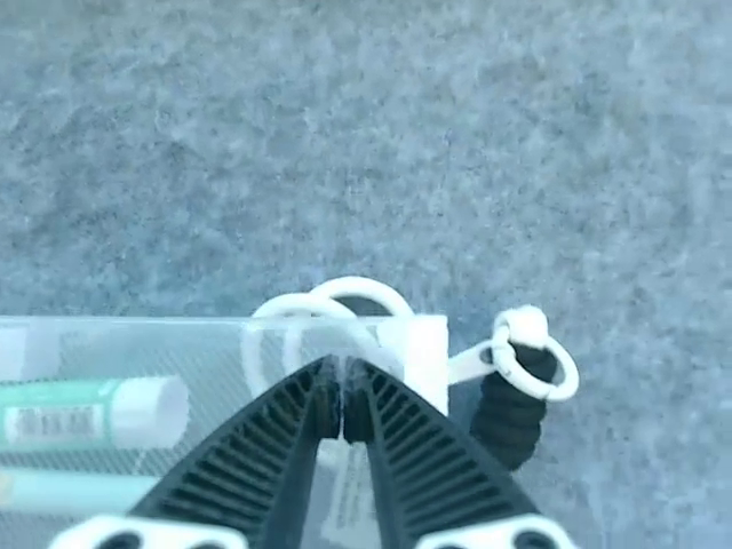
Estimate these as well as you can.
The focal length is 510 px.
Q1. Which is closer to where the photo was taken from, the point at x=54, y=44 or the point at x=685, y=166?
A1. the point at x=685, y=166

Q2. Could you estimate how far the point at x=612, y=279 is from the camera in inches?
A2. 6 inches

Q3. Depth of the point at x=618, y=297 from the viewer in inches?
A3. 6 inches

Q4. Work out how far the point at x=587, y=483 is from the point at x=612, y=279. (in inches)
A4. 2 inches

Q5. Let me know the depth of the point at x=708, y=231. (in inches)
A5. 6 inches

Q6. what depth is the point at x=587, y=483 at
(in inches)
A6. 5 inches

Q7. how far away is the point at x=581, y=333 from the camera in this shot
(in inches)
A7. 6 inches

